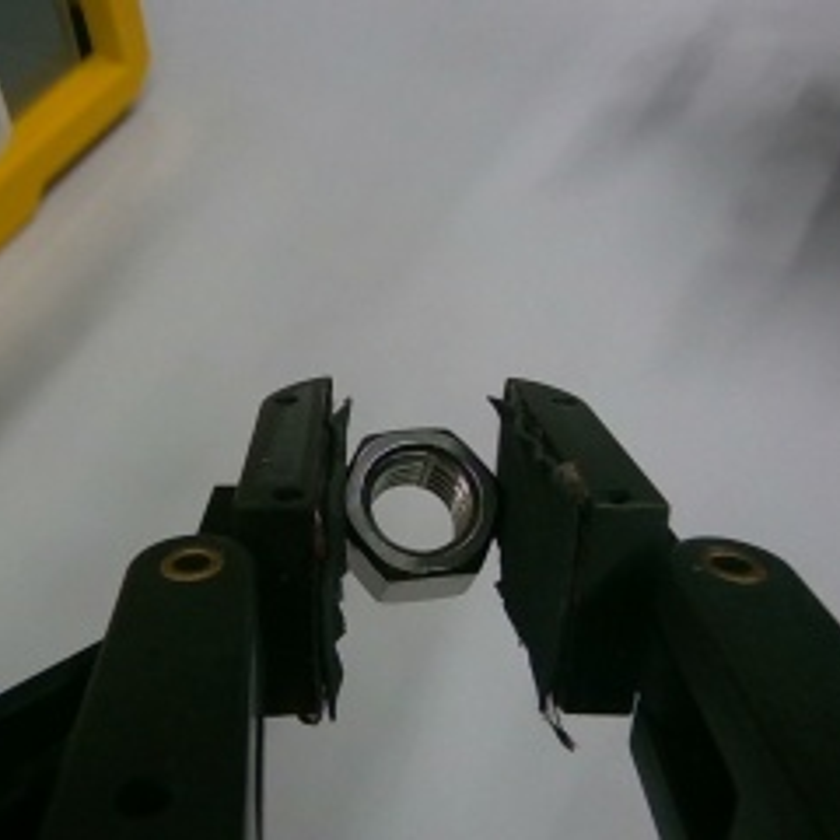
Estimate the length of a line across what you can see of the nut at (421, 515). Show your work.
Physical size ≈ 2.3 cm
Edge pixels: (421, 432), (421, 596)
Apparent size = 596 − 432 = 164 px
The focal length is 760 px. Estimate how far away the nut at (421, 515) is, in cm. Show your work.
Depth = focal length × physical size / apparent size = 760 × 2.3 / 164 = 10.7 cm
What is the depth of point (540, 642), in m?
0.09
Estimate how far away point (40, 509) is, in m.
0.21
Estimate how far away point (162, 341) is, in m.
0.25
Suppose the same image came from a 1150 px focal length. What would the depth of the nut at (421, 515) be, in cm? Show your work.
Depth = focal length × physical size / apparent size = 1150 × 2.3 / 164 = 16.1 cm
